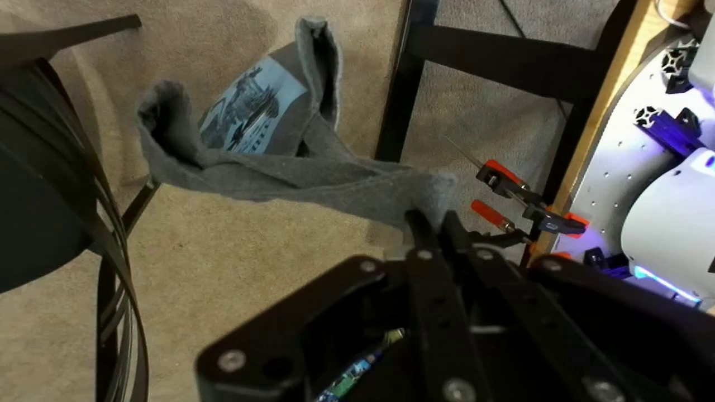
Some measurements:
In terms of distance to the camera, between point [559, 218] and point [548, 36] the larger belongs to point [548, 36].
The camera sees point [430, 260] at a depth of 12.4 cm.
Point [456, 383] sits 7.0 cm from the camera.
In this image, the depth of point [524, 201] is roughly 54.6 cm.
